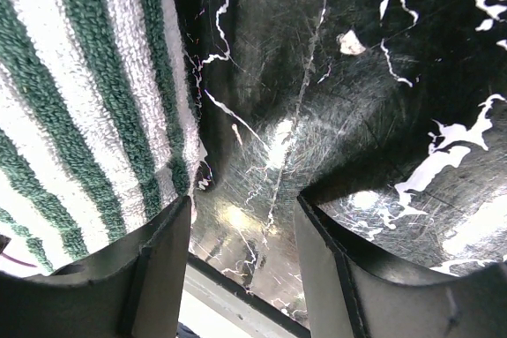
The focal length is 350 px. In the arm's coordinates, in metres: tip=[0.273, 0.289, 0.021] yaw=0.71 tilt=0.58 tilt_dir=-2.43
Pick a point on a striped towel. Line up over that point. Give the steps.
Striped towel: pixel (78, 129)
Spot straight below the gripper: (258, 180)
Offset right in the picture: about -0.033 m
Offset up in the picture: about 0.055 m
Picture right, in the arm's axes = (cos(yaw), sin(yaw)) = (cos(0.71), sin(0.71)) = (0.758, 0.652)
Picture up, in the arm's axes = (-sin(yaw), cos(yaw)) = (-0.652, 0.758)
Move = offset right * picture right + offset up * picture up = -0.033 * (0.758, 0.652) + 0.055 * (-0.652, 0.758) = (-0.061, 0.020) m
New position = tip + move = (0.273, 0.289) + (-0.061, 0.020) = (0.212, 0.309) m
Distance to move = sqrt((-0.061)^2 + 0.020^2) = 0.064 m
Already lined up (within 0.02 m)? 0.064 >= 0.02, so no
